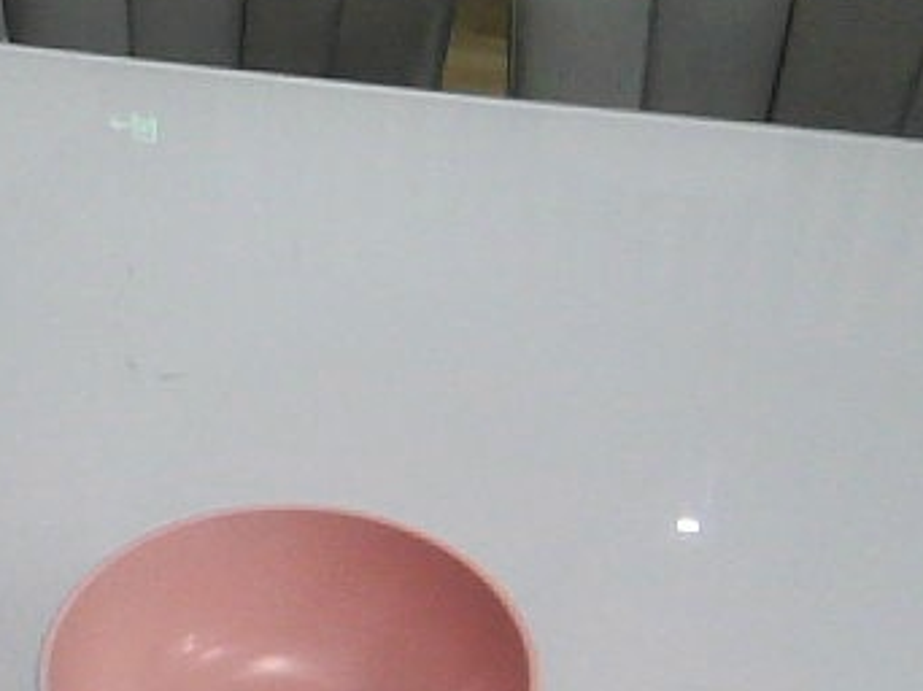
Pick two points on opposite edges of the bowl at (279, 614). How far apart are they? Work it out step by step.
True size ≈ 13.1 cm
Opposite edges: (44, 653), (533, 653)
Size in the image = 533 - 44 = 489 px
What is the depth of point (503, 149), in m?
0.804
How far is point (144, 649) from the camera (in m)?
0.387
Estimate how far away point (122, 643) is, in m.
0.382
